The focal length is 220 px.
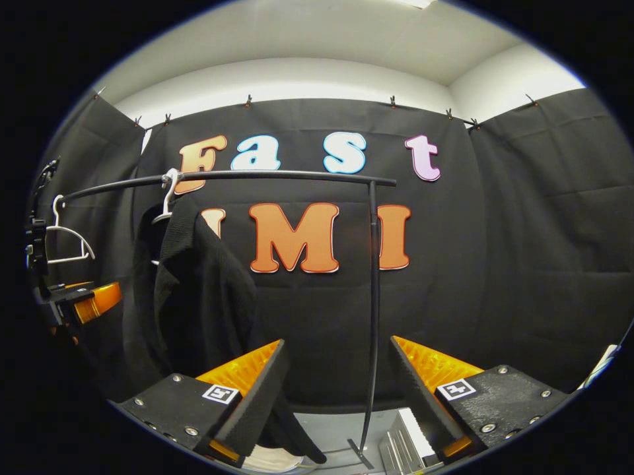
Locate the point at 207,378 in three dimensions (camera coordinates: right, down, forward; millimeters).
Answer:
(-59, 82, 74)

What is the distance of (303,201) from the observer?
91.9 centimetres

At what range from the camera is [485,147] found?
85.5 cm

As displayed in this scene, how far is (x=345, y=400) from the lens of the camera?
2.866 feet

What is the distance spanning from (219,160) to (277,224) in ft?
1.686

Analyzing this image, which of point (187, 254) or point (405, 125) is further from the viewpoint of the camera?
point (405, 125)

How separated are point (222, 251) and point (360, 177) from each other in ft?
1.078

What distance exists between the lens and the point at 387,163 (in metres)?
0.913

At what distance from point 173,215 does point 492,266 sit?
132.8cm

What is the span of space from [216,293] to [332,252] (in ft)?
2.234

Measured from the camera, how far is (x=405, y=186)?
2.979ft

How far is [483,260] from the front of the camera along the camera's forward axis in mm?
863

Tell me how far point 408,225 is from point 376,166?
0.349 meters

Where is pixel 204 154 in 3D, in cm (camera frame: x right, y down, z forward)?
(-62.6, -51.9, 95.3)

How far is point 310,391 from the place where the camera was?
0.876m

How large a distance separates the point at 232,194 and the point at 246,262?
0.364 meters

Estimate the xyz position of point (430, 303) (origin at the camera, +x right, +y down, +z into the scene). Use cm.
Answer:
(54.2, 36.0, 86.4)

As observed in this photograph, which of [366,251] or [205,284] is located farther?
[366,251]

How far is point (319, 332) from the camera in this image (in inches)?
34.32

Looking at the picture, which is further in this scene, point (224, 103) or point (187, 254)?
point (224, 103)

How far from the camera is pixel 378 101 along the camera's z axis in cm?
94.3
